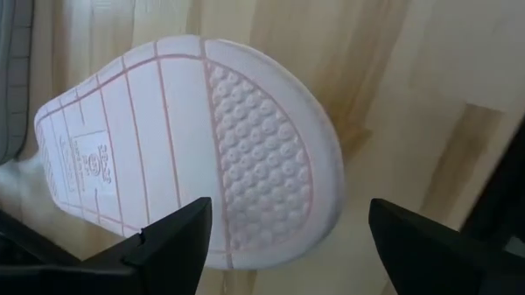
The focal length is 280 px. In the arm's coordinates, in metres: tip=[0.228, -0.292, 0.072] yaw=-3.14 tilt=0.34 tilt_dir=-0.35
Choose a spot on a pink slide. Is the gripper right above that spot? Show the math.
Pink slide: pixel (192, 122)
Where the gripper would land: (292, 210)
Error right in the picture ≈ -0.041 m
Error up in the picture ≈ 0.032 m
Picture right, in the arm's axes = (cos(yaw), sin(yaw)) = (cos(-3.14), sin(-3.14)) = (-1.000, -0.002)
Picture up, in the arm's axes = (-sin(yaw), cos(yaw)) = (0.002, -1.000)
Move = error right × picture right + error up × picture up = -0.041 × (-1.000, -0.002) + 0.032 × (0.002, -1.000) = (0.041, -0.032) m
Goal = tip + move = (0.228, -0.292) + (0.041, -0.032) = (0.269, -0.324) m
Distance to move = √(0.041² + (-0.032)²) = 0.052 m
Lined up (within 0.02 m)? 0.052 ≥ 0.02, so no
